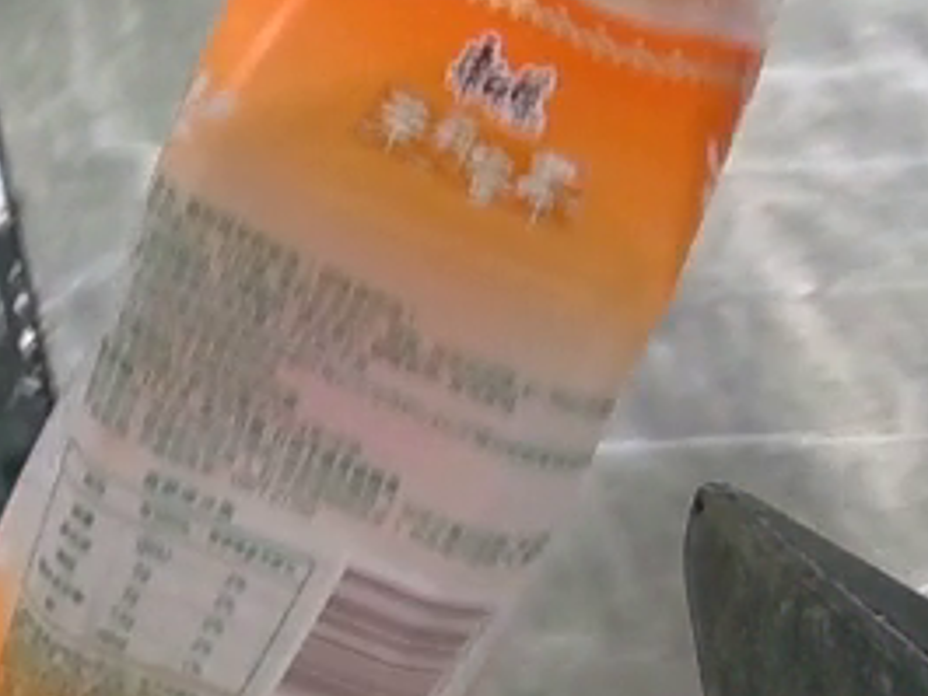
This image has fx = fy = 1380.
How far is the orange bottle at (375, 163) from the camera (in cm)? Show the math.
Physical size ~ 5.6 cm
Endpoints: (189, 89), (674, 284)
Size in the image = sqrt((674 - 189)**2 + (284 - 89)**2) = 523 px
Distance from the camera = focal length * physical size / size in the image = 1380 * 5.6 / 523 = 14.8 cm
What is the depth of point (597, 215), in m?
0.144
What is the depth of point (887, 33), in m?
0.370
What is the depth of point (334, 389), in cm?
14.7
